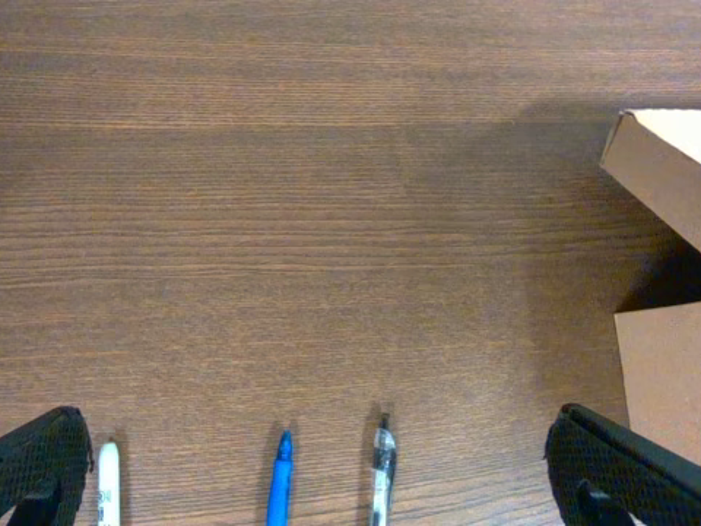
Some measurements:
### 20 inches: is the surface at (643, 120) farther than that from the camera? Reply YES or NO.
NO.

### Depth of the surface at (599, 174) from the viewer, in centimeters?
36.0 centimeters.

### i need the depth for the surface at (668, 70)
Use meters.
0.388 meters.

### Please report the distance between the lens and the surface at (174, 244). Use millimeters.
306 millimeters.

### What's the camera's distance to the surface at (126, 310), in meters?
0.293 meters.

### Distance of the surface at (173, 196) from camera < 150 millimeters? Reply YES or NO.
NO.

